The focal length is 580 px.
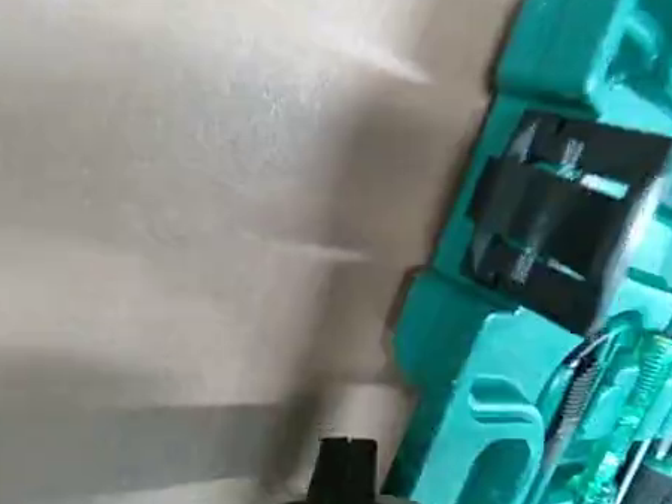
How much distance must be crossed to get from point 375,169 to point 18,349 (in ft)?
0.294

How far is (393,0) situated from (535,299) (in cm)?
7.6

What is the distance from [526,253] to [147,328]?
0.087 metres

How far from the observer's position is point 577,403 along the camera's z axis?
19.5 cm

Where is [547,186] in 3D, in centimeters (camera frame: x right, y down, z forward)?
(4.7, -1.5, 12.7)

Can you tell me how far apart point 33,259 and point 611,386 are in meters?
0.190

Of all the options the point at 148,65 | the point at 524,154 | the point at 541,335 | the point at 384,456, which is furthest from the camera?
the point at 384,456

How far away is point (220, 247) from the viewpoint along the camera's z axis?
0.444ft

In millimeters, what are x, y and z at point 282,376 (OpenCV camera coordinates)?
(-14, 34, 157)

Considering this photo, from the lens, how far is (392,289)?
0.547ft

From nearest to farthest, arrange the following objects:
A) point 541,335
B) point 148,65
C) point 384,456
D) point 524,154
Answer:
point 148,65
point 524,154
point 541,335
point 384,456

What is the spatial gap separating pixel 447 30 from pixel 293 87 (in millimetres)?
45

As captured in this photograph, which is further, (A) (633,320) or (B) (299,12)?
(A) (633,320)

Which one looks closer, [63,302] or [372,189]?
[63,302]

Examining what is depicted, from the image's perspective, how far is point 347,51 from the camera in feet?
0.444

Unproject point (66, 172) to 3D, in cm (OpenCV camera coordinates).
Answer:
(-5.1, -1.5, 11.4)

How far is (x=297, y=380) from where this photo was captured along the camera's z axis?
16.0 centimetres

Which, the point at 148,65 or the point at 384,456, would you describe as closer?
the point at 148,65

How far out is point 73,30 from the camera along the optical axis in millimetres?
107

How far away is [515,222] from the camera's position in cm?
13.2

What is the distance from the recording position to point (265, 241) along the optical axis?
0.141 meters

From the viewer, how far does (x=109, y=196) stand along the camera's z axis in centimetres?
11.9

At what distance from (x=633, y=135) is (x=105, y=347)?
120mm
